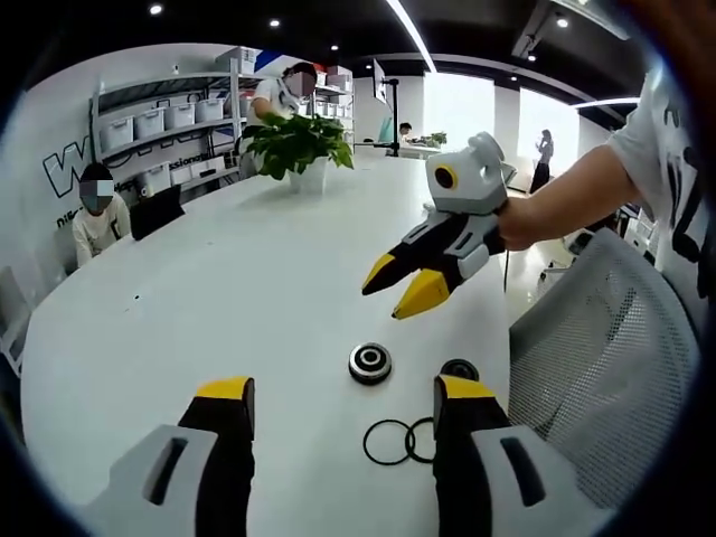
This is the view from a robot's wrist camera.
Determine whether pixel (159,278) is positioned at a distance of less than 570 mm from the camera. Yes.
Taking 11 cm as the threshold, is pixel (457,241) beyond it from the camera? Yes.
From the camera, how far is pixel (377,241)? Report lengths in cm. Approx. 46.8 cm.
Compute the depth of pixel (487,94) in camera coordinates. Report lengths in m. Approx. 3.390 m.
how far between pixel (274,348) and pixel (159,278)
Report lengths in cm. Approx. 34.1 cm.
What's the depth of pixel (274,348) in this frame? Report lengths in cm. Approx. 25.1 cm.
